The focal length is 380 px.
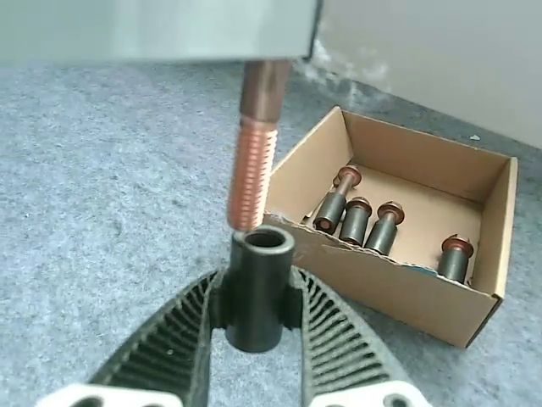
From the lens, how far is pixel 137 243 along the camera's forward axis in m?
0.278

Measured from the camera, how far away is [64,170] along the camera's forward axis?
1.119 ft

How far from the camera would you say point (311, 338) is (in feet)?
0.301

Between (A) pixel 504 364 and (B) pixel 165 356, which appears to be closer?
(B) pixel 165 356

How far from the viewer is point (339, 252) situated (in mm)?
221

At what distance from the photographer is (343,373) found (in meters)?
0.080

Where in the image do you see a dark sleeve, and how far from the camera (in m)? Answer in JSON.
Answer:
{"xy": [260, 255], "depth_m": 0.102}

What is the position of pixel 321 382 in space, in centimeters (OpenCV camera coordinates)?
(0.8, 3.7, 7.9)

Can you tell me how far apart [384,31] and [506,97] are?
0.526ft

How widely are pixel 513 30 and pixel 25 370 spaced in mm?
479

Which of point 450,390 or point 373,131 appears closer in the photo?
point 450,390

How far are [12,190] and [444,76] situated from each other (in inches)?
17.71

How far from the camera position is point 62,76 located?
49.6cm

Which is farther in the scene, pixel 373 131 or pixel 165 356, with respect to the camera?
pixel 373 131

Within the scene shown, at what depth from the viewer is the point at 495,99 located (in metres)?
0.414

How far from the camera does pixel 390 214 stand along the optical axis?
0.945 feet

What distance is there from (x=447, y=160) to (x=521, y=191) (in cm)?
8.6

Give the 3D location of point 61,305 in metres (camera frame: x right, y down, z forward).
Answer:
(-0.135, 0.063, 0.235)
